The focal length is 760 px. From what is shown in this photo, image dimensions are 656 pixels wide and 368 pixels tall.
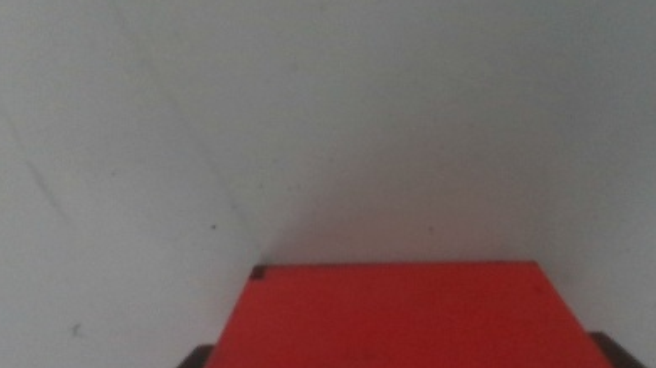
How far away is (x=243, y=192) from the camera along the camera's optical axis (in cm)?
13.4

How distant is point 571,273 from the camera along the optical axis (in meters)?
0.135

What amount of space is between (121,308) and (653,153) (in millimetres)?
98

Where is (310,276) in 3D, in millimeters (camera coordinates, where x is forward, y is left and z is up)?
(130, 3, -16)

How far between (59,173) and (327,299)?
0.171 ft

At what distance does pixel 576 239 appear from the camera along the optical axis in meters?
0.133

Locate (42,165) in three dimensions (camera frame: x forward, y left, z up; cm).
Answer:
(13.4, 4.8, 0.3)

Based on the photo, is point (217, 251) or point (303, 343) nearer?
point (303, 343)

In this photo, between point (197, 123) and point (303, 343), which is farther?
point (197, 123)

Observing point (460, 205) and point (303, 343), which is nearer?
point (303, 343)

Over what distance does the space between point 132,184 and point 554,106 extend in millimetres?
74

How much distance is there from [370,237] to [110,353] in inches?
2.04

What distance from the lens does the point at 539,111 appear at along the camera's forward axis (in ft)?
0.424

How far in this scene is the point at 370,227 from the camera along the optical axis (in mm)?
134

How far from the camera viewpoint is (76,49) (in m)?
0.131

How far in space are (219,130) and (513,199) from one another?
0.053m

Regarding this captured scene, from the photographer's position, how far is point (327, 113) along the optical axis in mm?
131

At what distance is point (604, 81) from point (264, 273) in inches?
2.65

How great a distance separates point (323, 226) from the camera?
13.4 centimetres

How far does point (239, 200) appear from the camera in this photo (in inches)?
5.28

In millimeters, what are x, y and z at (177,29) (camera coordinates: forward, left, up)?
(129, 25, 26)
